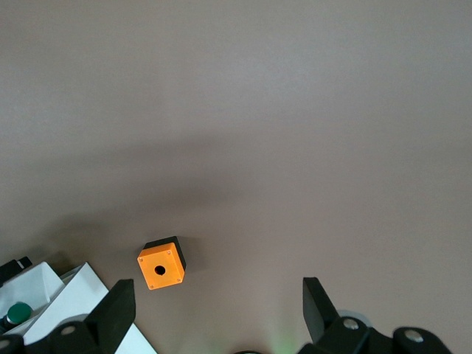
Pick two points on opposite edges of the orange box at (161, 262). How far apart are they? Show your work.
Physical size ~ 9.7 cm
Endpoints: (156, 240), (167, 285)
Size in pixels = sqrt((167 - 156)**2 + (285 - 240)**2) = 46 px
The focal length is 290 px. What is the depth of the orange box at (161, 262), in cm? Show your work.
Distance from the camera = focal length * physical size / size in pixels = 290 * 9.7 / 46 = 61.2 cm
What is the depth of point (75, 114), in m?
0.553
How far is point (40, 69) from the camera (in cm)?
53.0
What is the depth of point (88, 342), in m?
0.097
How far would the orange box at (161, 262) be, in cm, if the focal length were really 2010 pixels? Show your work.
Distance from the camera = focal length * physical size / size in pixels = 2010 * 9.7 / 46 = 423.8 cm
